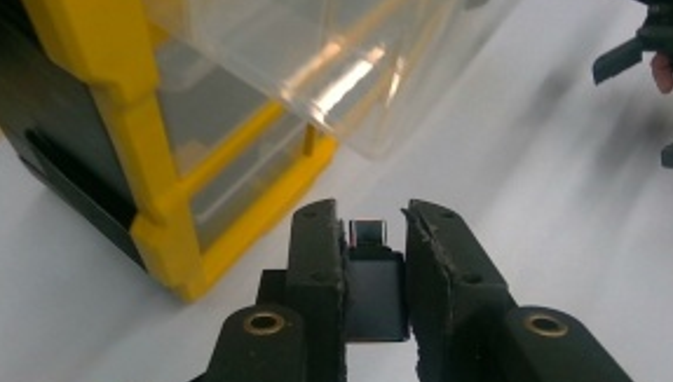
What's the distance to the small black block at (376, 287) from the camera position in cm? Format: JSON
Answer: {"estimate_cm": 9.3}
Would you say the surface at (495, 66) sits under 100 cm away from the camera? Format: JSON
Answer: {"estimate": true}
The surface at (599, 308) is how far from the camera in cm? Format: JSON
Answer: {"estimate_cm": 37.0}
